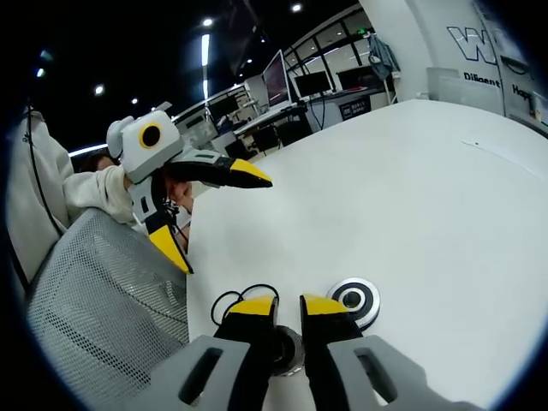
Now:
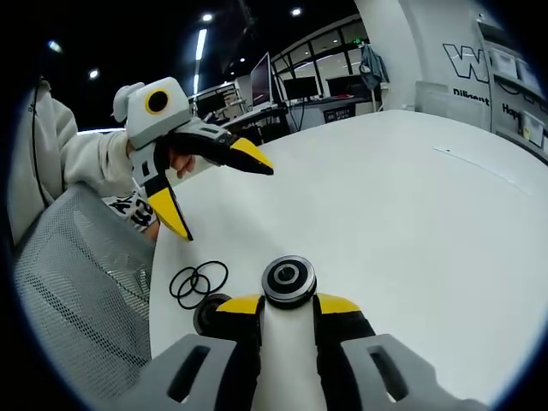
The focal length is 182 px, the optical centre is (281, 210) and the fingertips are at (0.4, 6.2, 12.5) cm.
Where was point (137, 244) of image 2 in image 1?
[166, 267]
